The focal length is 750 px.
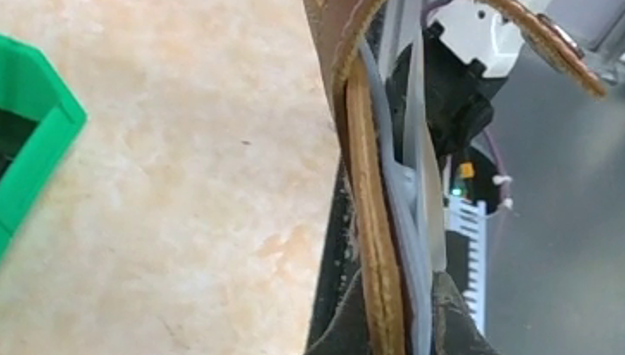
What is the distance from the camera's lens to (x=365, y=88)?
9.9 cm

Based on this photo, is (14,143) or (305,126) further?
(305,126)

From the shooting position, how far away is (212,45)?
2.402 feet

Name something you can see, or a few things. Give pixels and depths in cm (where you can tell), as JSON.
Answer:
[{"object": "card holder", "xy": [362, 183]}, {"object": "green bin", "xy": [35, 95], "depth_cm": 57.9}]

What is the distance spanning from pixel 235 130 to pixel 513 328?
300 mm

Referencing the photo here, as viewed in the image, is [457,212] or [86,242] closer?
[86,242]

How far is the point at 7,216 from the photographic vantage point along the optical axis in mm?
519

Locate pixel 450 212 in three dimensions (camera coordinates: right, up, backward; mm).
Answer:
(130, -33, -685)

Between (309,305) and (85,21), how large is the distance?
333 mm

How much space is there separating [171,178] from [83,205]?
73mm

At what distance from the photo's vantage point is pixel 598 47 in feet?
3.042

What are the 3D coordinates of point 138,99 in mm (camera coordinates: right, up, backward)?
(-147, 67, -664)

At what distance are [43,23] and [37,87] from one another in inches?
5.37

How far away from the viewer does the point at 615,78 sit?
915mm

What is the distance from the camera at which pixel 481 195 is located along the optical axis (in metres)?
0.711

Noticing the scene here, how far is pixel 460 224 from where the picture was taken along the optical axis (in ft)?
2.236

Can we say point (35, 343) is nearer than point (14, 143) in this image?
Yes

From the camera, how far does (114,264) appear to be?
1.842ft
